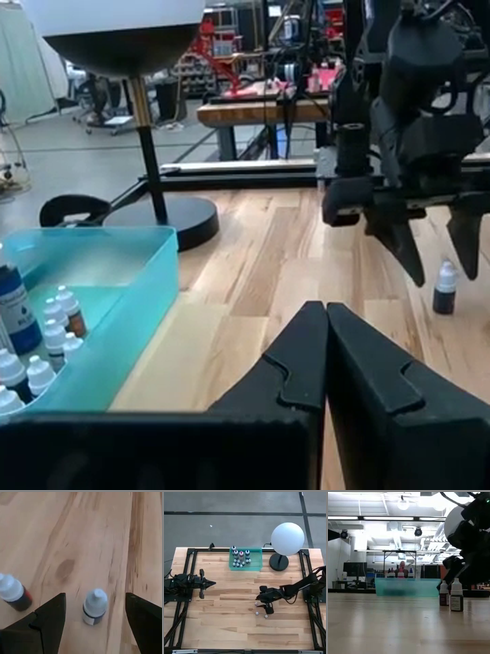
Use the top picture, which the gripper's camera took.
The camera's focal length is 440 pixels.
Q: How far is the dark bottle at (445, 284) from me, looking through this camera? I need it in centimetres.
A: Roughly 37.1 cm from the viewpoint.
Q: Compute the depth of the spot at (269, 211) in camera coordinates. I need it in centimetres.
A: I'd estimate 66.5 cm.
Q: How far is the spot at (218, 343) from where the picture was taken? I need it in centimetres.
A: About 38.5 cm from the camera.
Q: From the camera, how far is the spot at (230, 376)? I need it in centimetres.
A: Close to 34.4 cm.
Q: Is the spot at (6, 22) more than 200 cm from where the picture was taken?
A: yes
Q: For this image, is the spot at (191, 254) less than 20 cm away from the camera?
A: no
